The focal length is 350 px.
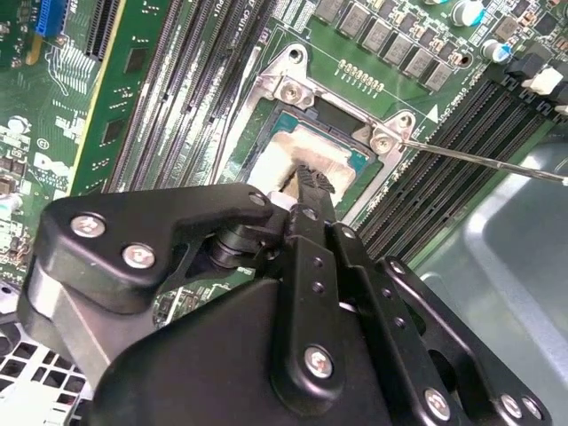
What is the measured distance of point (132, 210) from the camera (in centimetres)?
7.9

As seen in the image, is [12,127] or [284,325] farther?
[12,127]

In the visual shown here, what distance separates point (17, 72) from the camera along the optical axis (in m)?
0.141

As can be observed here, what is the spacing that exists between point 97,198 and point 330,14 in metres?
0.106

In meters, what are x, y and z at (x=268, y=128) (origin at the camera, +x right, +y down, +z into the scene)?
(-0.006, -0.036, 0.153)

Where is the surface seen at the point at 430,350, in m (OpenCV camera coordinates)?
(0.043, 0.040, 0.102)

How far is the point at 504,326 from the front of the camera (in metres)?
0.145

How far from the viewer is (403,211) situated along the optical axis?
0.589 ft

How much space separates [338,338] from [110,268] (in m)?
0.045

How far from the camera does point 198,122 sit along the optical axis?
0.153 meters

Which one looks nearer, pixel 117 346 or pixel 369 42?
pixel 117 346

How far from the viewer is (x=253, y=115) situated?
0.152 meters

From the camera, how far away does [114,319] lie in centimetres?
6.5

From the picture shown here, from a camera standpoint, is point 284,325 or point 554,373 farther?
point 554,373

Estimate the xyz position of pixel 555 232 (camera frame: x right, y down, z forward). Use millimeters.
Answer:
(114, 9, 145)

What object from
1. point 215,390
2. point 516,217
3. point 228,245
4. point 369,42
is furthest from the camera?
point 516,217

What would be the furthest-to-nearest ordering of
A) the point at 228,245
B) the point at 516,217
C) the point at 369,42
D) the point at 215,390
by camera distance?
the point at 516,217
the point at 369,42
the point at 228,245
the point at 215,390

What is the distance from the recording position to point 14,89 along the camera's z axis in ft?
0.476

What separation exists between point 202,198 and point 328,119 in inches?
3.11

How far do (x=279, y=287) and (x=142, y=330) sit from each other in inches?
1.26

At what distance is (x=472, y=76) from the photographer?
14.5cm
